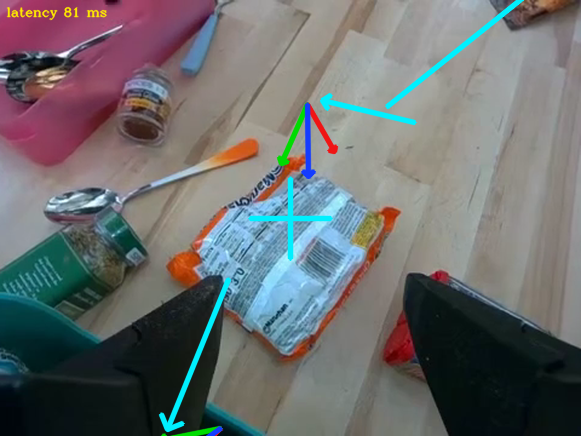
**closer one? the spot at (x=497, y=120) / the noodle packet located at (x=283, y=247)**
noodle packet located at (x=283, y=247)

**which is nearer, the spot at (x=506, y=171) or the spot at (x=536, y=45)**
spot at (x=506, y=171)

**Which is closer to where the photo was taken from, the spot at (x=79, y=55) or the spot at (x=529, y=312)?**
spot at (x=529, y=312)

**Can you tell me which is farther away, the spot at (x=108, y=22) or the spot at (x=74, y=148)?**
spot at (x=108, y=22)

